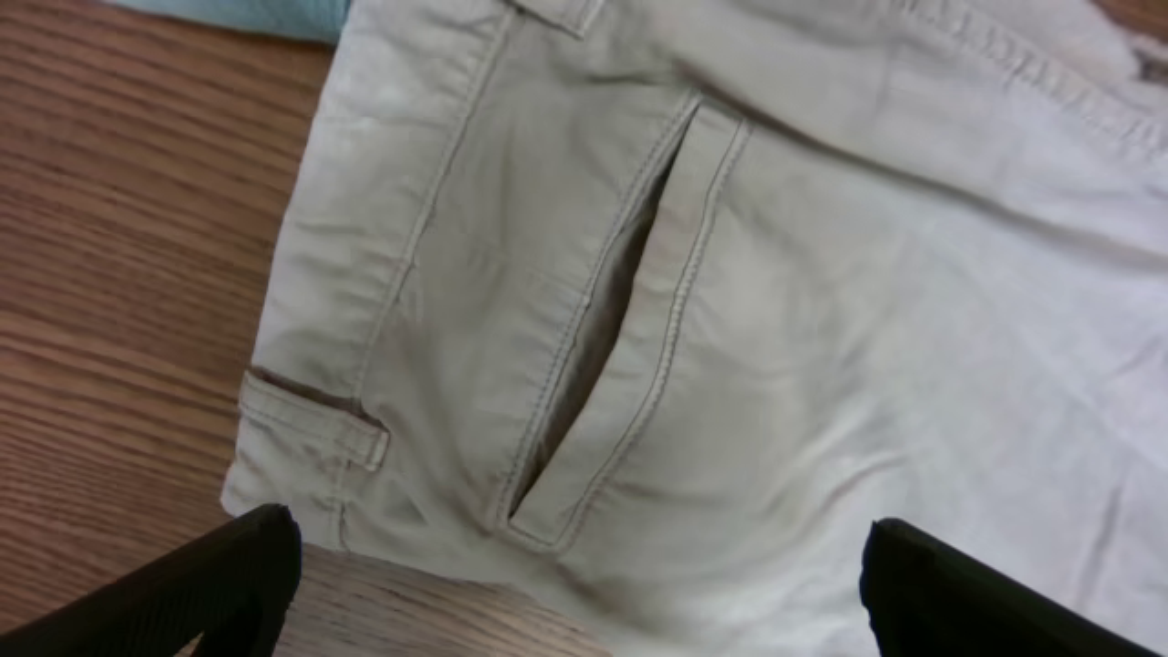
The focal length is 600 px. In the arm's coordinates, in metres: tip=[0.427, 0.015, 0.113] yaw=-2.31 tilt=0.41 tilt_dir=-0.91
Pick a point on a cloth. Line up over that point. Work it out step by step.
Cloth: at (719, 289)
Where the gripper would land: (560, 411)
Offset right in the picture ≈ 0.055 m
Offset up in the picture ≈ 0.042 m
Picture right, in the arm's axes = (cos(yaw), sin(yaw)) = (cos(-2.31), sin(-2.31)) = (-0.674, -0.739)
Picture up, in the arm's axes = (-sin(yaw), cos(yaw)) = (0.739, -0.674)
Move = offset right × picture right + offset up × picture up = 0.055 × (-0.674, -0.739) + 0.042 × (0.739, -0.674) = (-0.006, -0.069) m
Goal = tip + move = (0.427, 0.015) + (-0.006, -0.069) = (0.421, -0.054) m
Length of the move = √((-0.006)² + (-0.069)²) = 0.069 m
Lined up before the move (within 0.02 m)? 0.069 ≥ 0.02, so no
